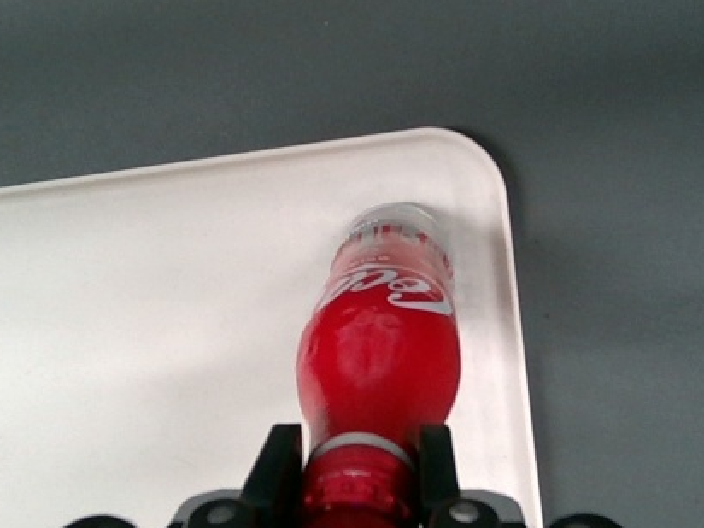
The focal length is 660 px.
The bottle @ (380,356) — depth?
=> 170 millimetres
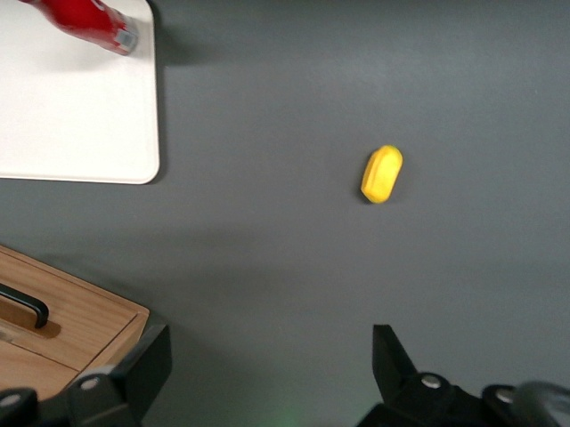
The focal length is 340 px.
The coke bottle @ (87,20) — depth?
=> 378 millimetres
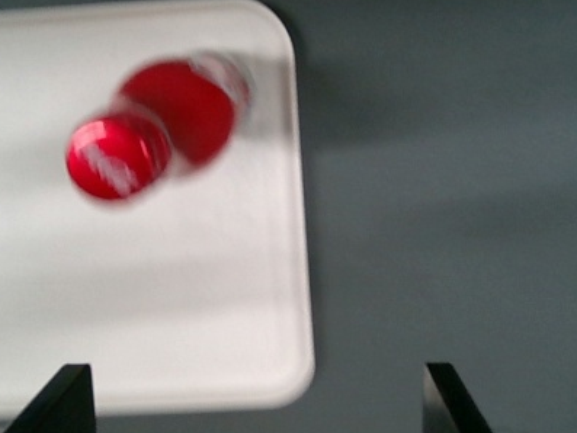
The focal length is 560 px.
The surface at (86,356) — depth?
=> 390 millimetres
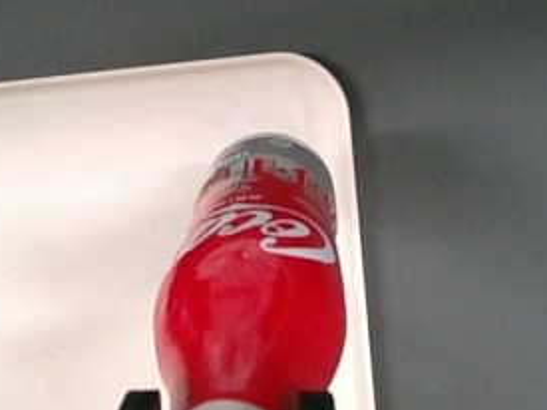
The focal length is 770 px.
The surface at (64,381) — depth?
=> 430 millimetres
